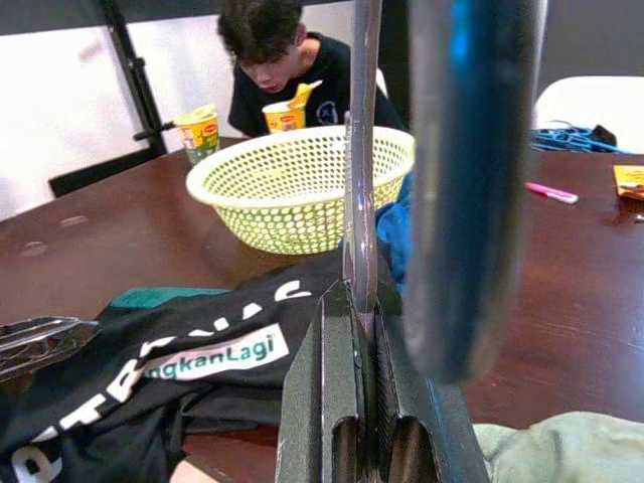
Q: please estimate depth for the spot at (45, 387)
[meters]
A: About 0.297 meters.
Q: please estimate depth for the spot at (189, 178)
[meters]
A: About 0.517 meters.
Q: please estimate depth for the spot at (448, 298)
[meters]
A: About 0.062 meters.
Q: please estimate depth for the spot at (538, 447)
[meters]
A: About 0.231 meters.
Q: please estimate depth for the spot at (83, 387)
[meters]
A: About 0.305 meters.
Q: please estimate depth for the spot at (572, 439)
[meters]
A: About 0.226 meters.
